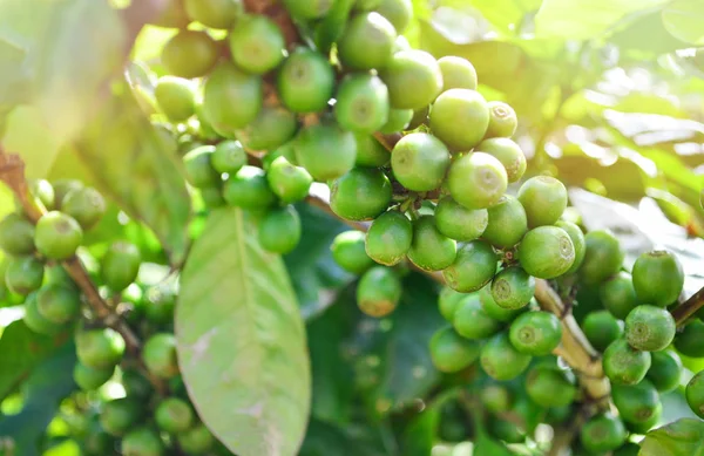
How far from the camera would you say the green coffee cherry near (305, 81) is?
21.8 cm, roughly.

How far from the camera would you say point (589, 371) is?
32.2 cm, roughly.

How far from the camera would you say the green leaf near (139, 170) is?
33.1 cm, roughly.

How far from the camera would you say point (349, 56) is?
22.5 cm, roughly.

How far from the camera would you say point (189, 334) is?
35.9 cm, roughly.

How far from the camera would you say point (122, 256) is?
37.2 cm, roughly.

